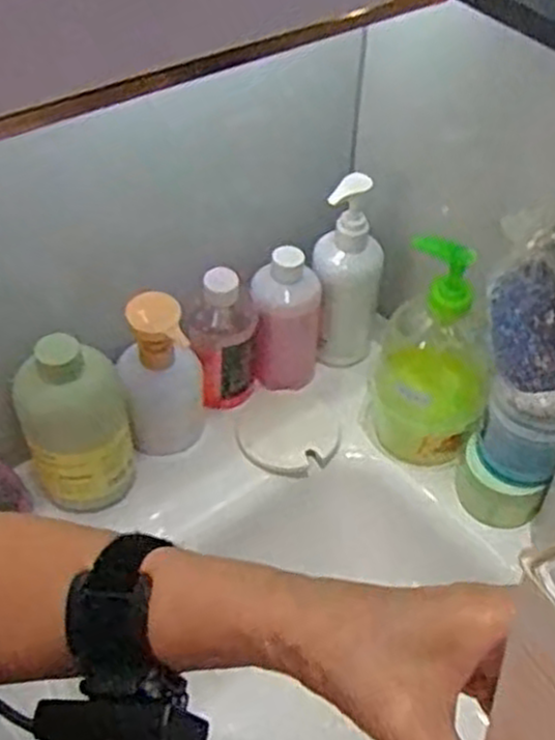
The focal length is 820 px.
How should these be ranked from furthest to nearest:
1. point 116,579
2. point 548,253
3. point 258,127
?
1. point 258,127
2. point 548,253
3. point 116,579

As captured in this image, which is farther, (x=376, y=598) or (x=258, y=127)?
(x=258, y=127)

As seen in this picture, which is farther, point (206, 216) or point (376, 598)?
point (206, 216)

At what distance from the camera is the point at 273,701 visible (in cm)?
64.4

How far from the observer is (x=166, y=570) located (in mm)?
343

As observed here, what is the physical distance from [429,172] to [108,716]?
527 millimetres

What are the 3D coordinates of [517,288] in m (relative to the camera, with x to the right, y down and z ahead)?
(0.161, -0.054, 0.544)

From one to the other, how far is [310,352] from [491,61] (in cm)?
27.4

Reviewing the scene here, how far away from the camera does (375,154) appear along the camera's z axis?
695 mm

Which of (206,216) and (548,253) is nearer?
(548,253)

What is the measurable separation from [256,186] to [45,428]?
256 millimetres

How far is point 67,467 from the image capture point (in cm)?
59.2

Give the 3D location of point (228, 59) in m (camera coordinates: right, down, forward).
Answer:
(-0.021, -0.137, 0.380)

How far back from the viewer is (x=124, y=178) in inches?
23.94

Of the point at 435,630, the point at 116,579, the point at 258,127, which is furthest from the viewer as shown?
the point at 258,127

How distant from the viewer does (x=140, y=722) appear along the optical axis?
0.34m

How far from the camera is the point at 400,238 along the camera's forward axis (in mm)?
759

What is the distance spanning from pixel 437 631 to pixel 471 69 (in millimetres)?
498

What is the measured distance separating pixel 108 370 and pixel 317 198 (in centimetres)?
24.2

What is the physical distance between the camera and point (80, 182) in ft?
1.94

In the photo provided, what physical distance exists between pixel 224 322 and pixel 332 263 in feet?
0.35

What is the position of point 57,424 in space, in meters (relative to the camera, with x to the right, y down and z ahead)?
(-0.146, 0.038, 0.565)

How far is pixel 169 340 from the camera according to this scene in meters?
0.61
